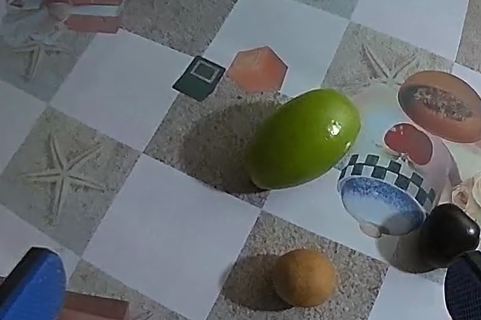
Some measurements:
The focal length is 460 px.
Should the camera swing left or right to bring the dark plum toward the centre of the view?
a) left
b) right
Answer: b)
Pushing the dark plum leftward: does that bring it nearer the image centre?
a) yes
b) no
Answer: a)
